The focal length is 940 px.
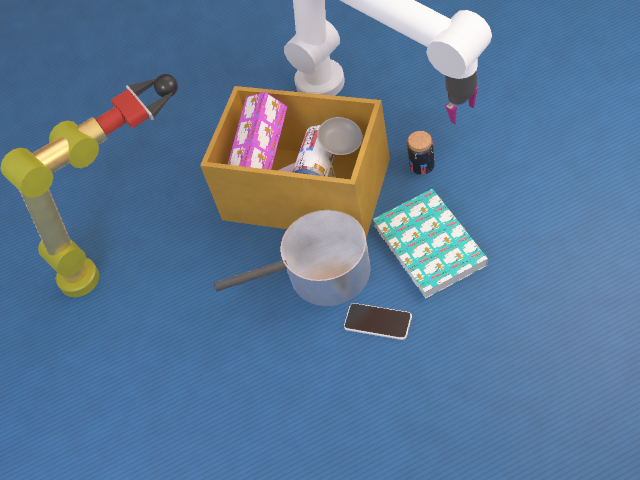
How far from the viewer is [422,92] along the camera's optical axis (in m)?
2.55

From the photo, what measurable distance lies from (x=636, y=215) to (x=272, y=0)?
1290 mm

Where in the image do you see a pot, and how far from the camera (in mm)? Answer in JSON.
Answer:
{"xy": [319, 257], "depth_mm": 2284}

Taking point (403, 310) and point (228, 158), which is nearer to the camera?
point (403, 310)

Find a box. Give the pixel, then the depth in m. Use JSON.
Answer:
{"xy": [258, 132], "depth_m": 2.235}

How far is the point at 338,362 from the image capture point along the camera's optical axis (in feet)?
6.94

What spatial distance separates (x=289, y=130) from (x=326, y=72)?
0.765ft

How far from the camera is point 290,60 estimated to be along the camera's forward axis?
8.274 ft

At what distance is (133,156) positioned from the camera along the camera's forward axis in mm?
2579

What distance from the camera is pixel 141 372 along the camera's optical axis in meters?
2.18

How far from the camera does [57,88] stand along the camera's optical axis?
9.139 feet

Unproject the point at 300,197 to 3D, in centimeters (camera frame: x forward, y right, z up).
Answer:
(222.1, -4.6, 10.0)

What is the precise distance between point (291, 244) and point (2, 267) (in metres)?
0.77

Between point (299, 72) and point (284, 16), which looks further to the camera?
point (284, 16)

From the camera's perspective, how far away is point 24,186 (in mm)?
2011

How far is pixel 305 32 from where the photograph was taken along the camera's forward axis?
2413 millimetres

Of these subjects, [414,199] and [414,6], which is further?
[414,199]

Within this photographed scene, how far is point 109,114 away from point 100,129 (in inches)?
1.68

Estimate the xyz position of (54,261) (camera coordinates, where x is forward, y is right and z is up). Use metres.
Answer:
(2.221, -0.627, -0.051)
